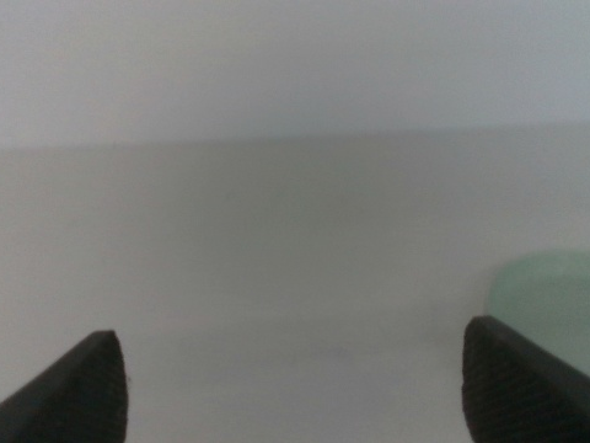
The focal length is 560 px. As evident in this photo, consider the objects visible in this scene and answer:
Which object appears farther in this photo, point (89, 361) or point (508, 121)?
point (508, 121)

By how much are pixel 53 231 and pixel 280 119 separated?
29.2 centimetres

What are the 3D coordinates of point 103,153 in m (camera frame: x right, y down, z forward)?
(-0.222, -0.079, 0.642)

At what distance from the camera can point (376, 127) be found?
698mm

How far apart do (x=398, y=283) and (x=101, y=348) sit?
38.8 centimetres

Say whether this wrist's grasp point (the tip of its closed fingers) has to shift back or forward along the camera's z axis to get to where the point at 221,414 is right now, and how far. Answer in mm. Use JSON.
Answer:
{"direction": "forward", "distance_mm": 232}

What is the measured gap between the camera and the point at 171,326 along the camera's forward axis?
0.41 metres

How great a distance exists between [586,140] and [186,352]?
599mm

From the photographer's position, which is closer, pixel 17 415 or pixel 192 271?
pixel 17 415

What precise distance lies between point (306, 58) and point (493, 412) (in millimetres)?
569

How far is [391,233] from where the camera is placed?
53.3 centimetres

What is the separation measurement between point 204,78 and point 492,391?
1.855 feet

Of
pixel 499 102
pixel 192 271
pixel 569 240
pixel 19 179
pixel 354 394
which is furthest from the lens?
pixel 499 102

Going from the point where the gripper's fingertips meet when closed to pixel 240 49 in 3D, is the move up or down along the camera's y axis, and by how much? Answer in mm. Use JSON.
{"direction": "up", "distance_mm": 219}

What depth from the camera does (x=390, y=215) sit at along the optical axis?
22.07 inches

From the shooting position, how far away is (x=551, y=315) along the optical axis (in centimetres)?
45.2

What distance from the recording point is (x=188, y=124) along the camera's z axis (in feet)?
2.12

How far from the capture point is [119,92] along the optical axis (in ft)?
2.01

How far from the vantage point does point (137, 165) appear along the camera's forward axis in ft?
2.04

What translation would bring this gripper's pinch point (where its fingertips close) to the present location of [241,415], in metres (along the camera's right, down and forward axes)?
(-0.034, 0.091, 0.232)

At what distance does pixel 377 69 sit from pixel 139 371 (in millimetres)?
445

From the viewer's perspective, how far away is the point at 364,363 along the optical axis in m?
0.39

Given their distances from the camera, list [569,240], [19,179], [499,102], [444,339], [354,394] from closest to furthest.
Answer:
[354,394], [444,339], [569,240], [19,179], [499,102]

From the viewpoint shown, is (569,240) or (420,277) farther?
(569,240)

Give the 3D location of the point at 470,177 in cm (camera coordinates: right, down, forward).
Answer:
(19.7, -4.9, 63.5)

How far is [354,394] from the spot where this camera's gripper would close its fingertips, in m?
0.27

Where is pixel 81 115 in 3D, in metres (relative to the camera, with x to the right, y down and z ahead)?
(-0.238, -0.119, 0.617)
